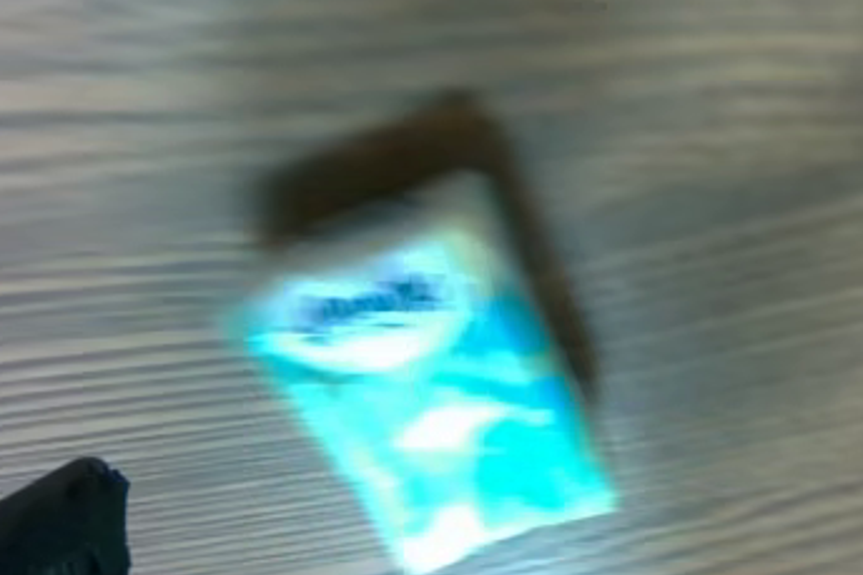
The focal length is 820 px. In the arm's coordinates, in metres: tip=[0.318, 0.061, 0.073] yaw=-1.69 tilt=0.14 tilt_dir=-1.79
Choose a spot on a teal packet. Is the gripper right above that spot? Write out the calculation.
Teal packet: pixel (395, 332)
Going straight down, the gripper lands at: (513, 254)
Error right in the picture ~ -0.022 m
Error up in the picture ~ -0.012 m
Picture right, in the arm's axes = (cos(yaw), sin(yaw)) = (cos(-1.69), sin(-1.69)) = (-0.119, -0.993)
Picture up, in the arm's axes = (-sin(yaw), cos(yaw)) = (0.993, -0.119)
Move = error right * picture right + error up * picture up = -0.022 * (-0.119, -0.993) + (-0.012) * (0.993, -0.119) = (-0.009, 0.023) m
Goal = tip + move = (0.318, 0.061) + (-0.009, 0.023) = (0.309, 0.084) m
Length of the move = sqrt((-0.009)**2 + 0.023**2) = 0.025 m
Lined up (within 0.02 m)? 0.025 >= 0.02, so no
